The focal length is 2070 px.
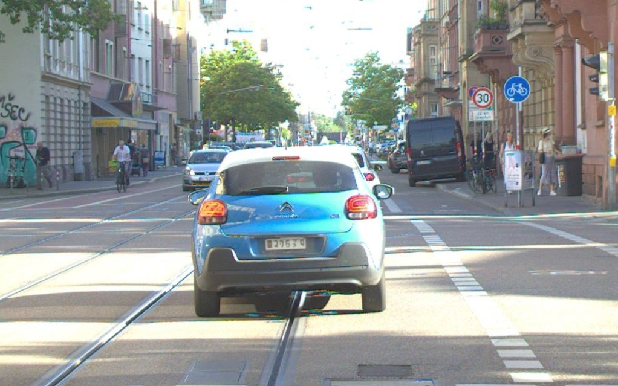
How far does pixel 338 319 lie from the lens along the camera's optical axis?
17.9m

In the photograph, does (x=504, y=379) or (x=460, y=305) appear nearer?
(x=504, y=379)

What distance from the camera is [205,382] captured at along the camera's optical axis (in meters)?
13.3

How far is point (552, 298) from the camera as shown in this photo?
64.2ft

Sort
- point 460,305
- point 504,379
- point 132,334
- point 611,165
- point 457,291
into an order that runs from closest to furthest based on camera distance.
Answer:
1. point 504,379
2. point 132,334
3. point 460,305
4. point 457,291
5. point 611,165

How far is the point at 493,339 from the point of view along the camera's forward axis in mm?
15841

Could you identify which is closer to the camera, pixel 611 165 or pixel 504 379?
pixel 504 379

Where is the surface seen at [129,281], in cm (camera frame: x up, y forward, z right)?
(-98, 2331, -202)

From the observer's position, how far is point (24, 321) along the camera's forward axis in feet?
59.8

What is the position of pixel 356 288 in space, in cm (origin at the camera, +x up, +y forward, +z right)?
(-80, 1752, 40)

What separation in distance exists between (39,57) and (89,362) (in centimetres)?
6583

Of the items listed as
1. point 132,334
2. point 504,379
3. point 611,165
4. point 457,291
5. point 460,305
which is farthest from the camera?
point 611,165

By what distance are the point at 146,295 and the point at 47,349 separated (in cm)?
567

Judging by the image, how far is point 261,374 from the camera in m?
13.8

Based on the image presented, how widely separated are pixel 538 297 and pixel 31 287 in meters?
5.93

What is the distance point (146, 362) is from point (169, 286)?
777cm

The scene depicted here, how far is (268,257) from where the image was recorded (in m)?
17.4

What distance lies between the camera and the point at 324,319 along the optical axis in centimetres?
1796

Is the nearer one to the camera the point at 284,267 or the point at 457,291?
the point at 284,267

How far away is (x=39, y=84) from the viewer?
79515 mm

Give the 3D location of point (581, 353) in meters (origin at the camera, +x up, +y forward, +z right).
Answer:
(-1.14, 14.83, 1.95)

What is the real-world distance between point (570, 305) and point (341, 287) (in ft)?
7.98

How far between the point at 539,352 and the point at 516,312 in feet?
10.4
